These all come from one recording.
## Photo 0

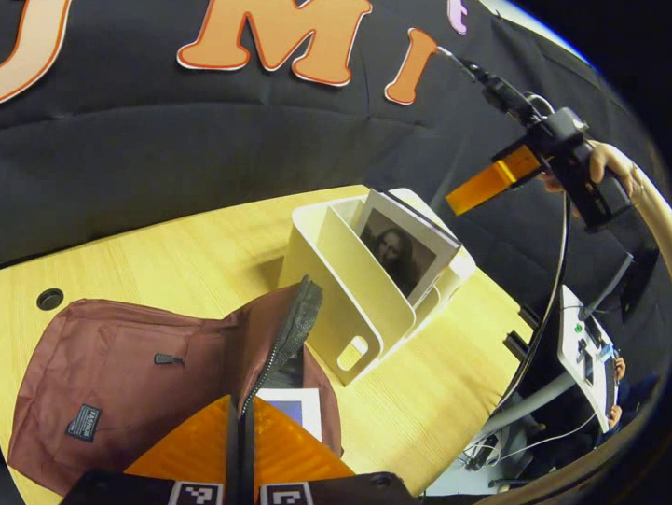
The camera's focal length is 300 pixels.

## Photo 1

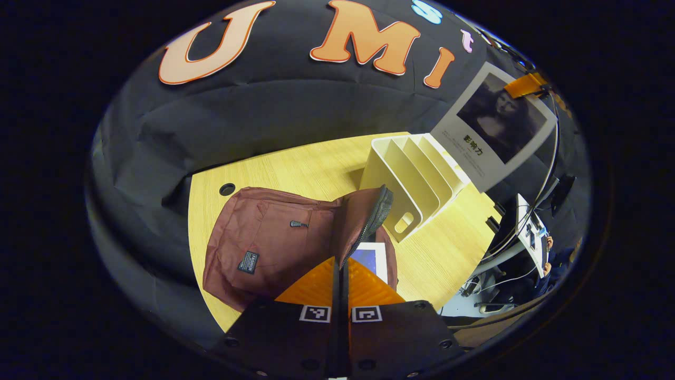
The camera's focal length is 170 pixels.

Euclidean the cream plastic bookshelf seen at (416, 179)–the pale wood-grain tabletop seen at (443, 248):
26.5 centimeters
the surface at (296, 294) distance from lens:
8.1 centimeters
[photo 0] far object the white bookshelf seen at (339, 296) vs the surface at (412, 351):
The surface at (412, 351)
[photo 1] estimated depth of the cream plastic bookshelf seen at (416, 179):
42.1 centimeters
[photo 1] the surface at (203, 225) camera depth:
36.6 centimeters
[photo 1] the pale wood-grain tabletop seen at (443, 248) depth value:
42.8 centimeters
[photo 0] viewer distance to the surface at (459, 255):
59.3 centimeters
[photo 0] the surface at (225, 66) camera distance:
38.7 centimeters
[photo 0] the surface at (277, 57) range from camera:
43.1 centimeters
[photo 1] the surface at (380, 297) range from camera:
7.8 centimeters
